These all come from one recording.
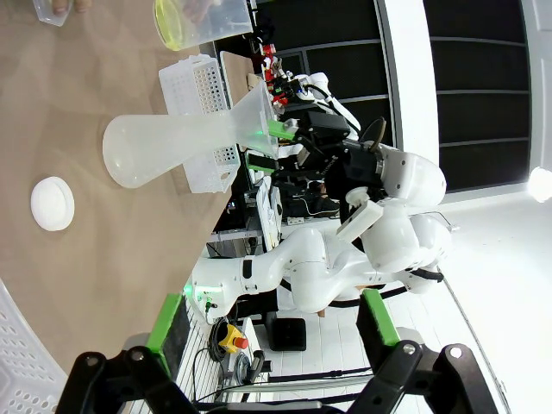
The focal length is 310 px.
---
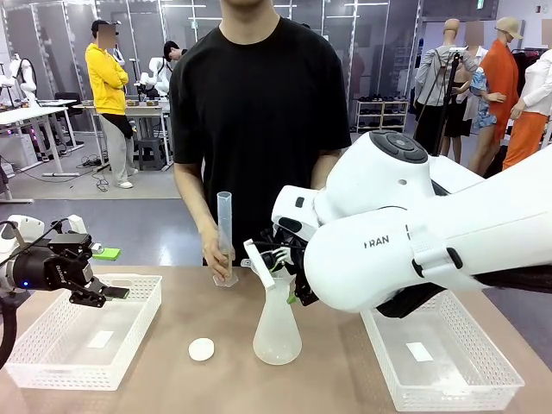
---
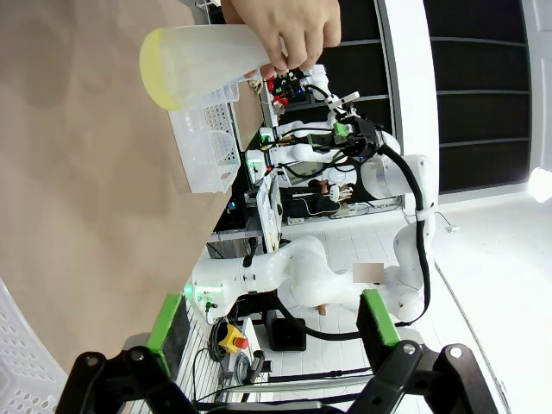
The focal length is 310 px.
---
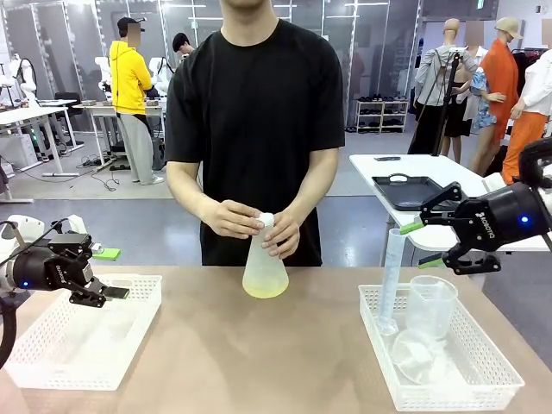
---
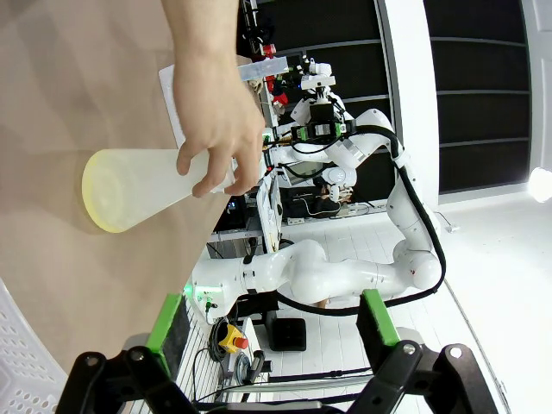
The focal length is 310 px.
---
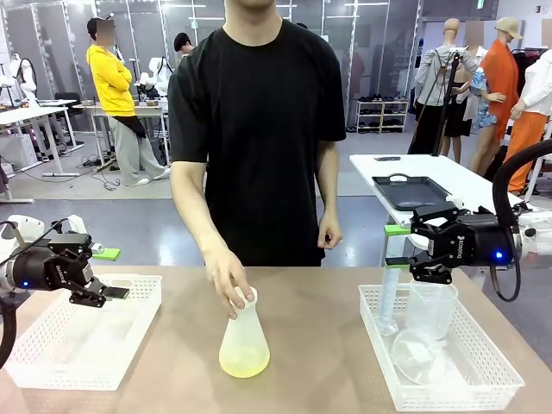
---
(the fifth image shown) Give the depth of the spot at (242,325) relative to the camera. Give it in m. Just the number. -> 1.21
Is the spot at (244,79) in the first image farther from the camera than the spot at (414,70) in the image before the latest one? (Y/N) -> N
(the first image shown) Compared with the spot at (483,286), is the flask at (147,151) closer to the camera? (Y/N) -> Y
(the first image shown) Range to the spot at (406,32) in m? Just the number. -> 3.60
